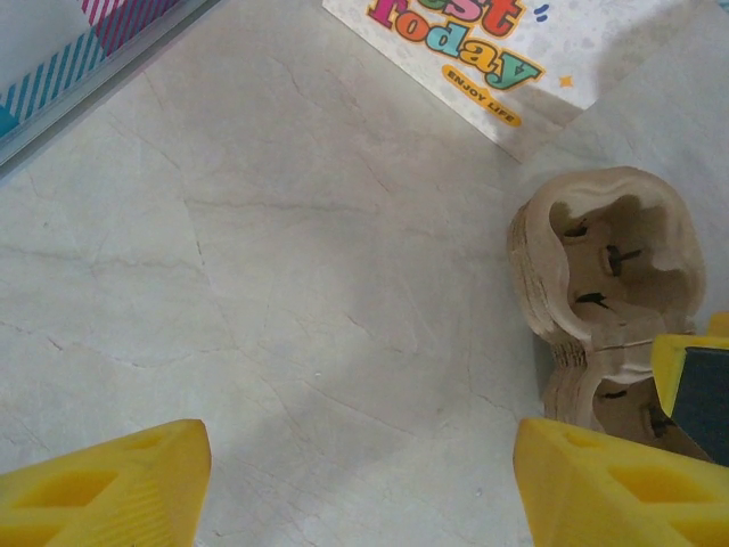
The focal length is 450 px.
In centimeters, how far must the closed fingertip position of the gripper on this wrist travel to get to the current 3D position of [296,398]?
21.4

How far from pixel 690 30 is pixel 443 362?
42.4 cm

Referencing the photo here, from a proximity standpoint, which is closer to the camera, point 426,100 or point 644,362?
point 644,362

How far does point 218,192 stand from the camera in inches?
12.51

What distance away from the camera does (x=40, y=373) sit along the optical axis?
273 millimetres

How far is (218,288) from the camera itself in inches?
11.95

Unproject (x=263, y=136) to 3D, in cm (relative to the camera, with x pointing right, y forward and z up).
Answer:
(-7.0, 33.3, 10.3)

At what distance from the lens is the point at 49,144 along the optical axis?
306 millimetres

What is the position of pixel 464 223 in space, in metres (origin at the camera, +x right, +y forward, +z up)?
(0.082, 0.347, 0.040)

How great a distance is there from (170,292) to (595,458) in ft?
0.92

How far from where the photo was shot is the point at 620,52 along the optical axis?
0.798 feet

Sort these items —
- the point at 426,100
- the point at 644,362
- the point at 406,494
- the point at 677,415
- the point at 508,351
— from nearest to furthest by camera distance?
the point at 677,415, the point at 644,362, the point at 406,494, the point at 508,351, the point at 426,100

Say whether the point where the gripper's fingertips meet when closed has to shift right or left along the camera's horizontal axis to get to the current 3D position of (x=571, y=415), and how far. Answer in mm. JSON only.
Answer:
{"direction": "right", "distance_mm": 123}

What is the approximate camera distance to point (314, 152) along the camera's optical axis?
0.34m

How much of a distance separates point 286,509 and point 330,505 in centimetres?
2.8

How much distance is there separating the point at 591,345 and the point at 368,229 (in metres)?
0.17

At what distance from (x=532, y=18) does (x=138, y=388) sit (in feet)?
1.07

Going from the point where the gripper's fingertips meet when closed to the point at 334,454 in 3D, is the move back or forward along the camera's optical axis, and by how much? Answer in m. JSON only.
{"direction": "forward", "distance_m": 0.201}

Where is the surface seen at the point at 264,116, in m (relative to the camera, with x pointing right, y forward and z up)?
(-0.070, 0.336, 0.119)

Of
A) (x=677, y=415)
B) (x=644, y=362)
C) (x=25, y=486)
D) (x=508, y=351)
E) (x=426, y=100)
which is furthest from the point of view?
(x=426, y=100)

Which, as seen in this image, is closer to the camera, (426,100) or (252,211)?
(252,211)

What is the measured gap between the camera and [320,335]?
0.31 metres

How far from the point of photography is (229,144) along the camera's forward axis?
0.33 meters

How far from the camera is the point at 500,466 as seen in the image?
12.29 inches

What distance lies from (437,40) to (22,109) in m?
0.32

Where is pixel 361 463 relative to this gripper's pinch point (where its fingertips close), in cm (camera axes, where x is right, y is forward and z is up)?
(0.2, 20.3, -9.0)

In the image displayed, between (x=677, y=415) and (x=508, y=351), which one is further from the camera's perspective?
(x=508, y=351)
